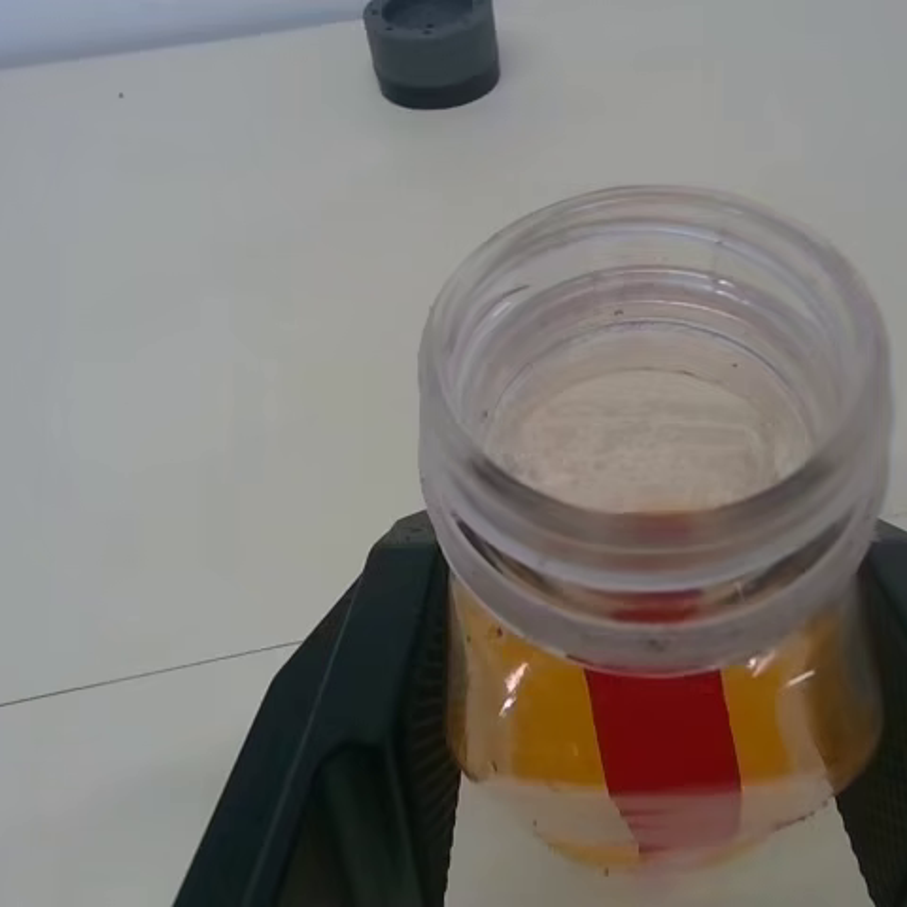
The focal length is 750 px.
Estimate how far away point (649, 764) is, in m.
0.064
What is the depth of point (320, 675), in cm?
6.3
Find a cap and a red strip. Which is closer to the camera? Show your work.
Cap: pixel (435, 55), depth ≈ 35.6 cm
Red strip: pixel (666, 741), depth ≈ 6.5 cm
Depths: 6.5 < 35.6
Closer to the camera: red strip
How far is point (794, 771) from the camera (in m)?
0.067
